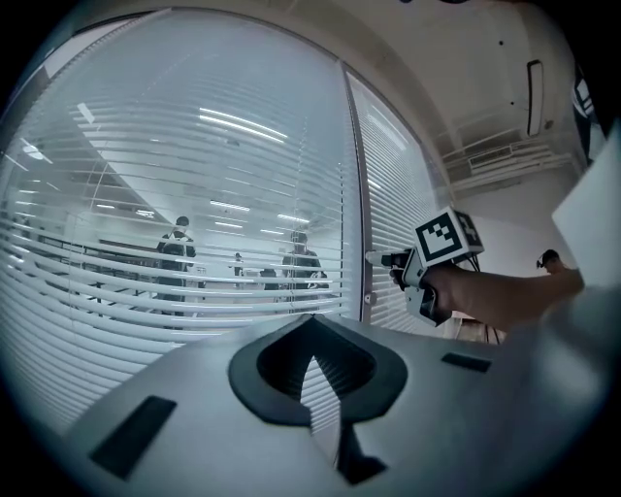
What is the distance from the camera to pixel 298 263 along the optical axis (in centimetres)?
24.8

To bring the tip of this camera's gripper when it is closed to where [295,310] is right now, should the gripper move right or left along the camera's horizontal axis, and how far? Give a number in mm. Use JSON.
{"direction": "left", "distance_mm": 34}

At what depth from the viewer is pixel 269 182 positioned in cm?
22.9

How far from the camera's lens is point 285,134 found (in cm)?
25.4

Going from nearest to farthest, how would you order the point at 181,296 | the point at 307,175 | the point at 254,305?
the point at 181,296
the point at 254,305
the point at 307,175

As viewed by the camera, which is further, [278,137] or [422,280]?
[278,137]

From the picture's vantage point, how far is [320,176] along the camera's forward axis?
11.45 inches

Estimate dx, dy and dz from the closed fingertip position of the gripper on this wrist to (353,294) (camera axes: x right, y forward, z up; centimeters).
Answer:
(8.5, 19.2, -4.9)

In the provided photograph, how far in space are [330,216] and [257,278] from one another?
0.594 feet

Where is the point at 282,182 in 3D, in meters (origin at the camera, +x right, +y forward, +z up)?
(-0.049, 0.242, 0.113)

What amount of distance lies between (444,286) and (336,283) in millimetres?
187

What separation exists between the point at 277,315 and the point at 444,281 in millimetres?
256

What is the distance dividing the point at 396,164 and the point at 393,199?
0.699 ft

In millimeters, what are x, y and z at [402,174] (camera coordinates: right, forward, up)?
(392, 531, 315)

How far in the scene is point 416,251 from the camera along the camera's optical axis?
0.612 ft

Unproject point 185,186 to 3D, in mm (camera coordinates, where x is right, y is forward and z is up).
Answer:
(-173, 158, 84)

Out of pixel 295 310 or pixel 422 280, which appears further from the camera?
pixel 295 310

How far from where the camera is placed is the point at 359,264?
31.8 cm

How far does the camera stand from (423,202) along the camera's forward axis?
63.6cm

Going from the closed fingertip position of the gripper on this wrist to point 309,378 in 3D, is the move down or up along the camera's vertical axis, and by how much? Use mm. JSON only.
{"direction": "down", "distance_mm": 191}

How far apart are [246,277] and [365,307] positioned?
25.8 cm

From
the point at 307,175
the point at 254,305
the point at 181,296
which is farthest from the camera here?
the point at 307,175

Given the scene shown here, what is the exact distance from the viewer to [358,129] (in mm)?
397

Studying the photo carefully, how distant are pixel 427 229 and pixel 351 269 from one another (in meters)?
0.170

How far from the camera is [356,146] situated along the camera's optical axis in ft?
1.224

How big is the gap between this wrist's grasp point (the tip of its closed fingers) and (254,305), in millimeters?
134

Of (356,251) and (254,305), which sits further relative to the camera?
(356,251)
